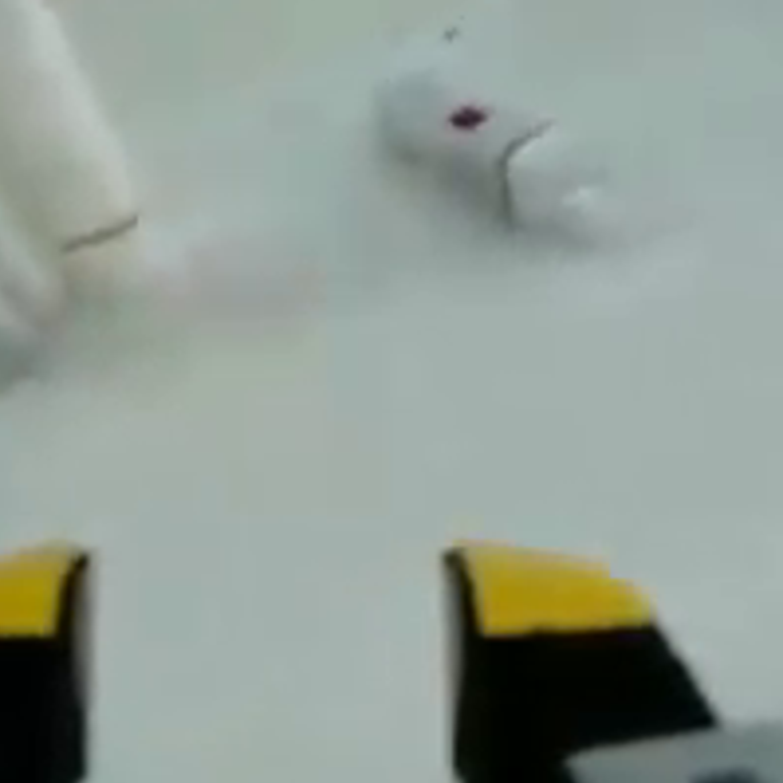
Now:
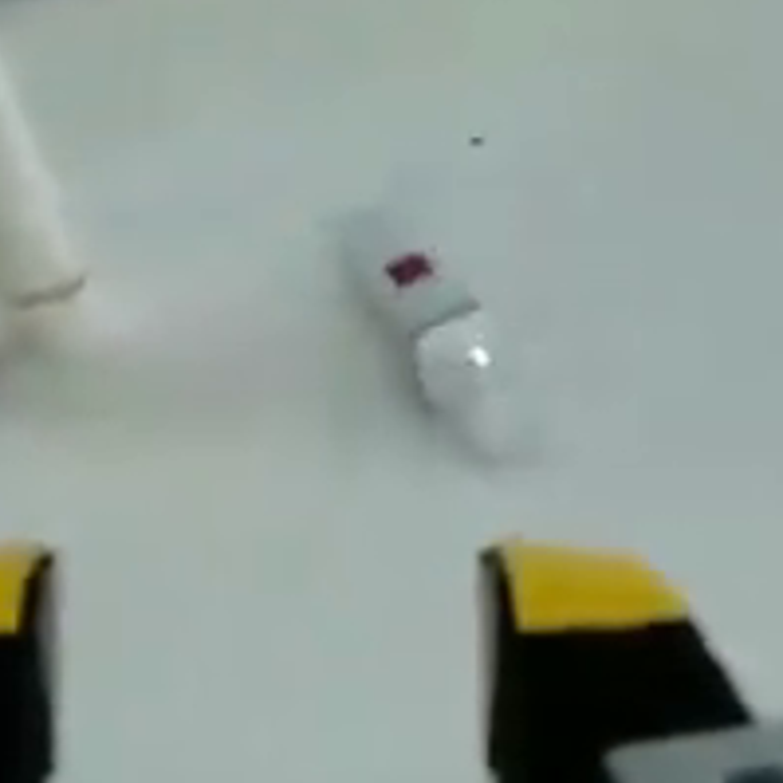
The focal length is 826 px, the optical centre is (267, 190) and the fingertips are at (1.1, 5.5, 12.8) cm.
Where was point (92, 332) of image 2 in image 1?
[143, 267]
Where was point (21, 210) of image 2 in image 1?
[73, 141]
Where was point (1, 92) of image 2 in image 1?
[44, 21]
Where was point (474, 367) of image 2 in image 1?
[564, 174]
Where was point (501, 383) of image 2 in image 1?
[596, 180]
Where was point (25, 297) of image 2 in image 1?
[77, 240]
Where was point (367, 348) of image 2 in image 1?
[441, 200]
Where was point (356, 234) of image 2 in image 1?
[400, 107]
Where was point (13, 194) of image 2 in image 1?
[64, 126]
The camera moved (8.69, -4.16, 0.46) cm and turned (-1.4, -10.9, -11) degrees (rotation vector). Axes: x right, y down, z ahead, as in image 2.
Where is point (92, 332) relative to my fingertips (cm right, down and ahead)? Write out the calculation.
In image 1: (143, 267)
Lens distortion: small
Corrected for the turn = (143, 267) rotated by (1.4, 10.9, 11) degrees = (290, 236)
Shift in x = 290 - 92 = 198 px
Pixels from centre = 290 - 267 = 23 px
Depth = (focal length * move right - pixels from centre * move ahead) / shift = (826 * 8.69 - 23 * 0.46) / 198 = (7177.94 - 10.58) / 198 = 7167.36 / 198 = 36.2 cm
Right of the camera ≈ -7.9 cm
Down from the camera ≈ 6.4 cm
Offset = (right, down, depth) - fingertips = (-7.9, 6.4, 36.2) - (1.1, 5.5, 12.8) = (-9.0, 0.9, 23.4) cm
Would closing now pinch that exact spot? no
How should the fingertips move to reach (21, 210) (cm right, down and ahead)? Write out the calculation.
In image 1: (73, 141)
Lens distortion: small
Corrected for the turn = (73, 141) rotated by (1.4, 10.9, 11) degrees = (247, 102)
Shift in x = 247 - 21 = 226 px
Pixels from centre = 247 - 267 = -20 px
Depth = (focal length * move right - pixels from centre * move ahead) / shift = (826 * 8.69 - (-20) * 0.46) / 226 = (7177.94 - (-9.2)) / 226 = 7187.14 / 226 = 31.8 cm
Right of the camera ≈ -9.8 cm
Down from the camera ≈ 0.8 cm
Offset = (right, down, depth) - fingertips = (-9.8, 0.8, 31.8) - (1.1, 5.5, 12.8) = (-10.9, -4.7, 19.0) cm
Would closing now pinch that exact spot? no
